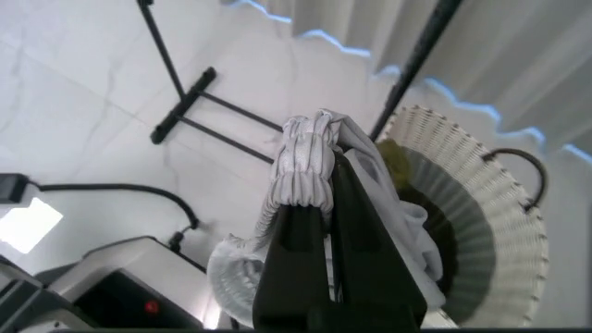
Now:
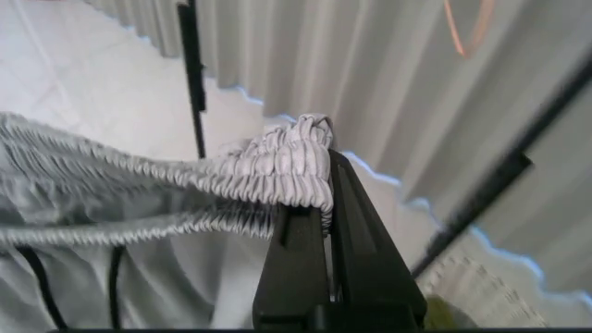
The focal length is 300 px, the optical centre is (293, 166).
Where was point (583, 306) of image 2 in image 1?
[531, 139]
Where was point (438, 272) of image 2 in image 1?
[392, 120]
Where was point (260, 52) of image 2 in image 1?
out of view
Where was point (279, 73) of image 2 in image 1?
out of view
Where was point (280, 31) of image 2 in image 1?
out of view
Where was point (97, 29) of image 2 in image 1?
out of view
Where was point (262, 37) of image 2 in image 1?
out of view
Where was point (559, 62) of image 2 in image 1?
out of view
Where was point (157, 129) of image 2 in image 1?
[112, 38]
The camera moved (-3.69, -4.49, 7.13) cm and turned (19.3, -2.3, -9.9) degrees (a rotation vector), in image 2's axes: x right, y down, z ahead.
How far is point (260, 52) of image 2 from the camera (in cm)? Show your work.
Same point in image 1: out of view, so can't triangulate
Depth ~ 149.5 cm
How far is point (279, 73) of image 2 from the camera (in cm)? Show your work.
Same point in image 1: out of view, so can't triangulate
Depth ~ 147.2 cm
